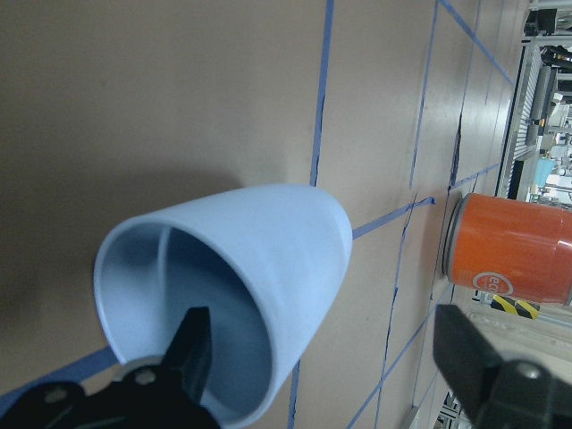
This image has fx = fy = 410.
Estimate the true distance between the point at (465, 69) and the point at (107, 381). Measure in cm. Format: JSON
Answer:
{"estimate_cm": 67.0}
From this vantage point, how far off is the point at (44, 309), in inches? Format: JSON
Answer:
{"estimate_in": 5.4}
